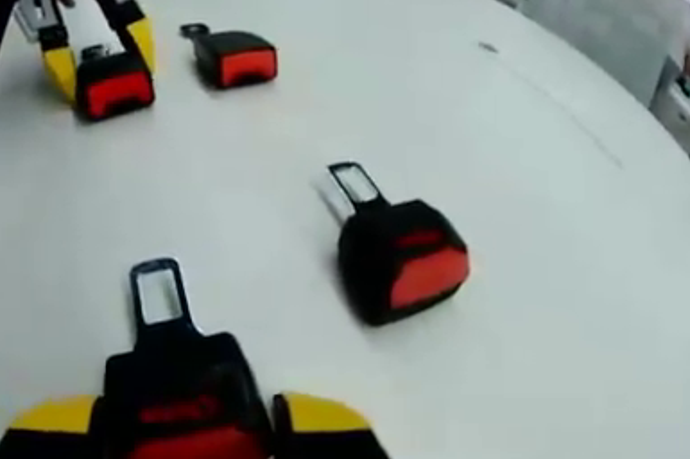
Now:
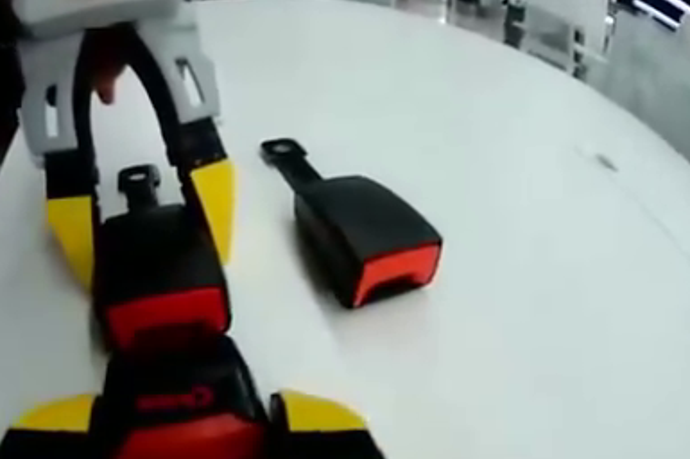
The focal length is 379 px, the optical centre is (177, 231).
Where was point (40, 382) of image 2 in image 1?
[44, 141]
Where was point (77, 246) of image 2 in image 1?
[67, 74]
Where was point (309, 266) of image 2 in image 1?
[203, 78]
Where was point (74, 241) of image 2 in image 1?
[64, 71]
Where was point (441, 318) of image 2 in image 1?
[287, 96]
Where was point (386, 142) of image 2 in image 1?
[275, 24]
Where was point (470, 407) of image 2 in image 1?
[302, 131]
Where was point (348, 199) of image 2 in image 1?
[224, 39]
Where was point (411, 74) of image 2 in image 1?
out of view
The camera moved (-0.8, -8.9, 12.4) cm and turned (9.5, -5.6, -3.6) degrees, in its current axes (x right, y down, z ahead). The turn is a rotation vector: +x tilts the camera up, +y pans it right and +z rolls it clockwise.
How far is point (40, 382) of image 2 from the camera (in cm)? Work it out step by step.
Same point in image 1: (44, 141)
Lens distortion: too large to triangulate
Estimated depth: about 14.2 cm
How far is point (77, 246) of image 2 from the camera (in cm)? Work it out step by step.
Same point in image 1: (67, 74)
Lens distortion: too large to triangulate
Estimated depth: about 16.8 cm
